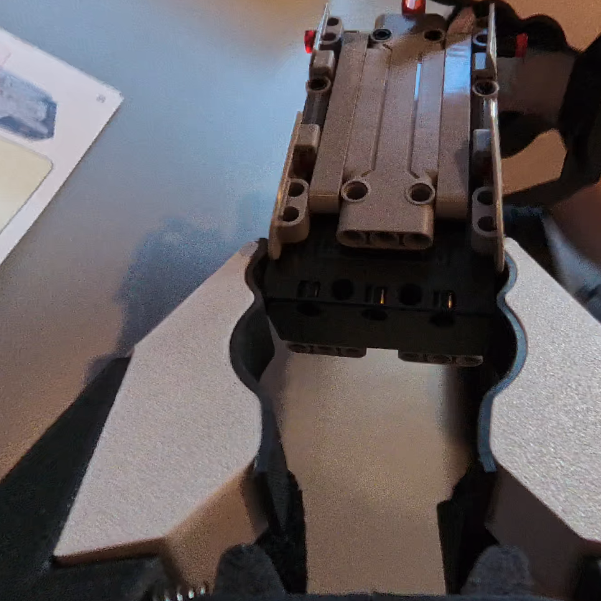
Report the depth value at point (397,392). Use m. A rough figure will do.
Close to 0.25 m.
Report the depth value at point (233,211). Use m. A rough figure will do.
Close to 0.25 m.
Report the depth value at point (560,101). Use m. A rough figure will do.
Close to 0.21 m.
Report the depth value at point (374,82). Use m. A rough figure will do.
Close to 0.14 m.
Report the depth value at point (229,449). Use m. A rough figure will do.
Close to 0.08 m.
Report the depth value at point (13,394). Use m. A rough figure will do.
Close to 0.17 m.
